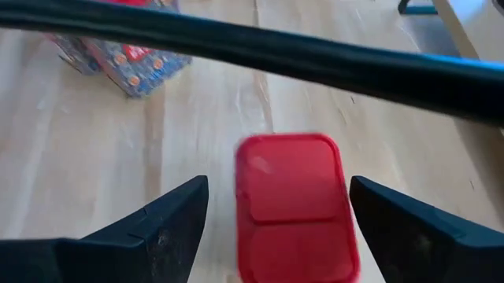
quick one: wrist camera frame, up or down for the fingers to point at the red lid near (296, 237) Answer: down
